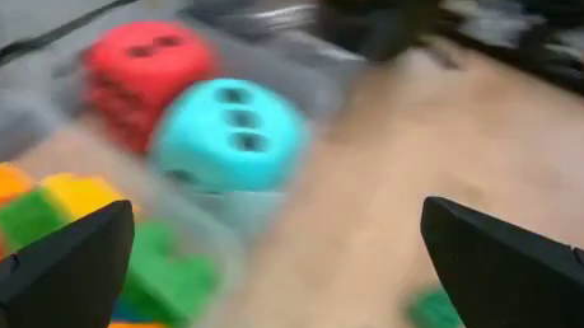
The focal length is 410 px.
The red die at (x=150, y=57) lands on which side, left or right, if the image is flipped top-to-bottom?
left
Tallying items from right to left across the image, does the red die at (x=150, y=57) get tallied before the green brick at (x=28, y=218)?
yes
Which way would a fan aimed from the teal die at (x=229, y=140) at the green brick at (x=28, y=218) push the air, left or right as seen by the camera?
left
